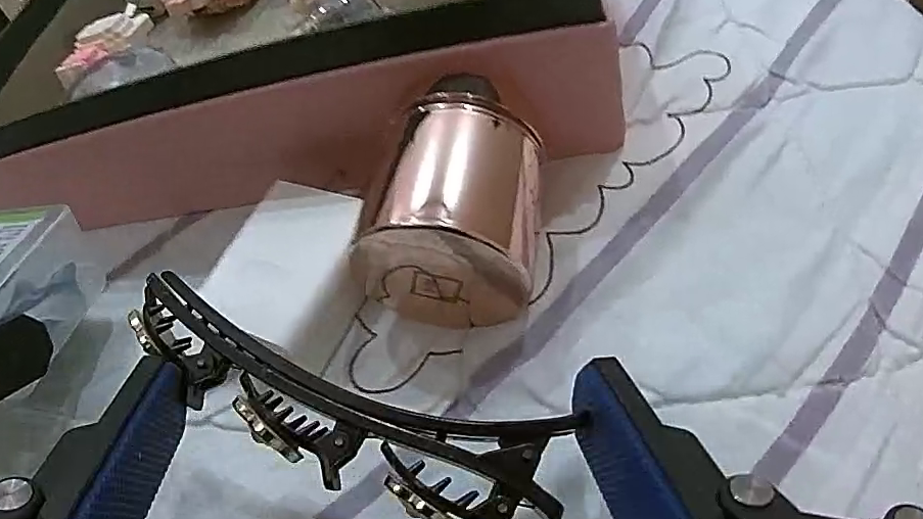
**Exceeds 3 in in width: the rose-gold cup at (452,221)? Return a boolean.**
False

**Estimate the camera's range to the rose-gold cup at (452,221).**
6 in

